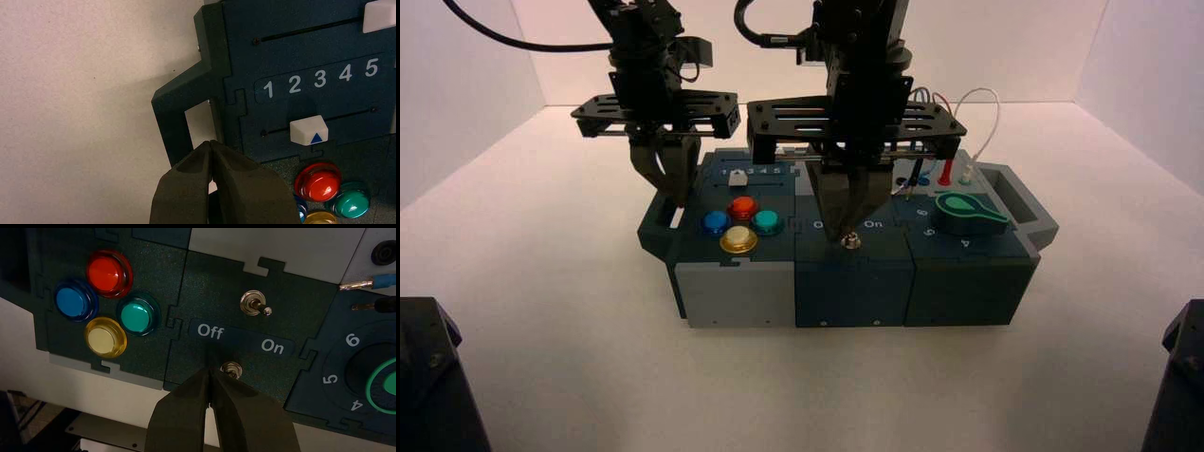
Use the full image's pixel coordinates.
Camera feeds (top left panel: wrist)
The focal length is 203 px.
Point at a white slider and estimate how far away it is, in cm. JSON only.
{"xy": [308, 130], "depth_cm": 11.3}
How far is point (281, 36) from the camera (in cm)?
10.4
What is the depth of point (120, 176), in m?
0.236
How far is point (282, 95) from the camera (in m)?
0.116
